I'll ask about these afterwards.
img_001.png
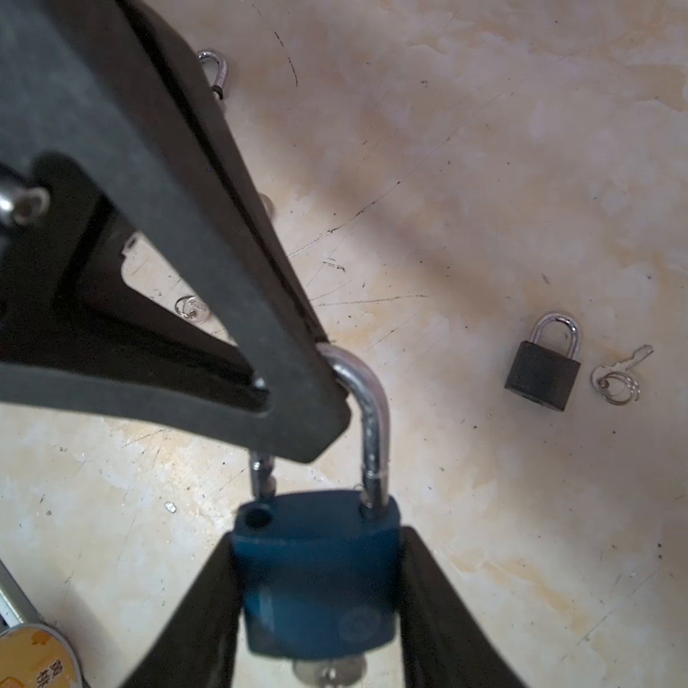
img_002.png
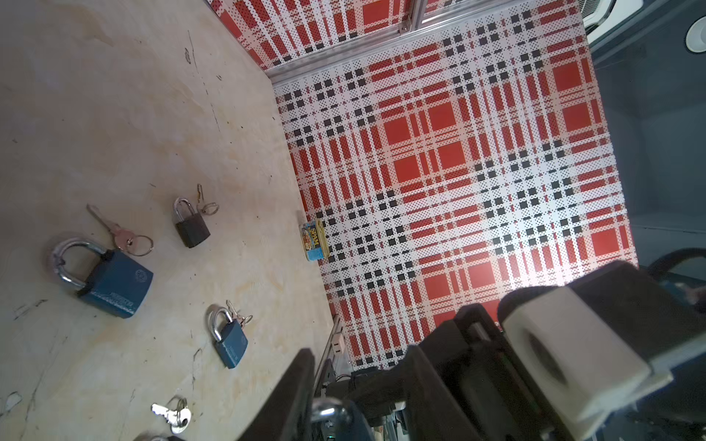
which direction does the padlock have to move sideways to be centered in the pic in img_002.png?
right
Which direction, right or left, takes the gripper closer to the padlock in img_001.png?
right
